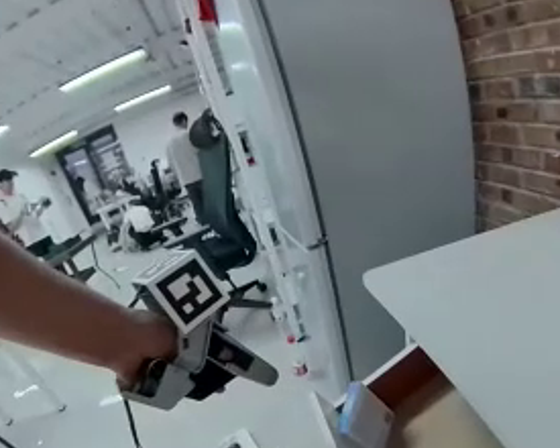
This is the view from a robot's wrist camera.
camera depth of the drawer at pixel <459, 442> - 377 mm.
